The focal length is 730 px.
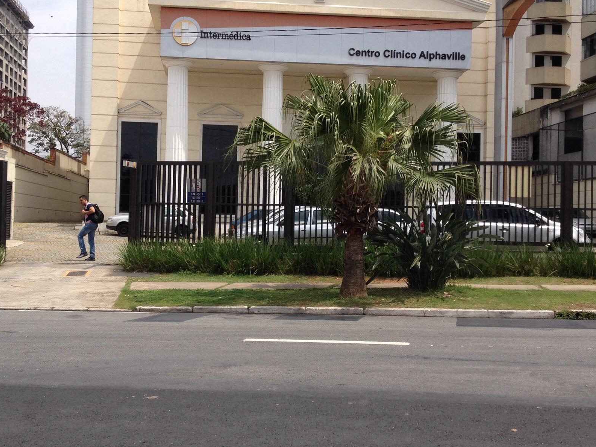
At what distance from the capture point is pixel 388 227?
1381 centimetres

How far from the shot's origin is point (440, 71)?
30443mm

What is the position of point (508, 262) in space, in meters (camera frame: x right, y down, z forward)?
(4.55, 0.84, 15.84)

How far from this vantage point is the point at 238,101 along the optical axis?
3228 centimetres

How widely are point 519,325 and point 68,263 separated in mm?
11715

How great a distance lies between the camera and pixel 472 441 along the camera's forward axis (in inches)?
202

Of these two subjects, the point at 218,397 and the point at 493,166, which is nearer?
the point at 218,397

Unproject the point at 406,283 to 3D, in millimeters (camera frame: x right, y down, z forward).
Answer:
(2218, 1235, 15036)

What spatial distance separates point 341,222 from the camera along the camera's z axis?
1308 cm

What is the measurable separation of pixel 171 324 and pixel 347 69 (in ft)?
69.8

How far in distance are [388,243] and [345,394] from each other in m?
7.60

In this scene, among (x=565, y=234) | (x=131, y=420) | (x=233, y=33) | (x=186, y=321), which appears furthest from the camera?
(x=233, y=33)

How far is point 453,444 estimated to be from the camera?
5072mm

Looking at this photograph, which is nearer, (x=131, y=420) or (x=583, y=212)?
(x=131, y=420)

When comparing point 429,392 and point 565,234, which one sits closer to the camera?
point 429,392

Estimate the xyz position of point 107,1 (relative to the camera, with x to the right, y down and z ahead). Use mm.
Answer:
(-8293, -9670, 31429)

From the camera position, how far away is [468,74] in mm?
33744

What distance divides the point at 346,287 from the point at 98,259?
890cm

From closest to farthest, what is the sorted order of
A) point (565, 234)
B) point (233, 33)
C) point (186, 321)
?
point (186, 321)
point (565, 234)
point (233, 33)

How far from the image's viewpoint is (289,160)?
1245cm

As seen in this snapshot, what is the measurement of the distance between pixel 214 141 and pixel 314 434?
90.2 feet

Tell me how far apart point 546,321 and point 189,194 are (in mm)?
9197

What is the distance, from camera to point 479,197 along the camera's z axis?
534 inches
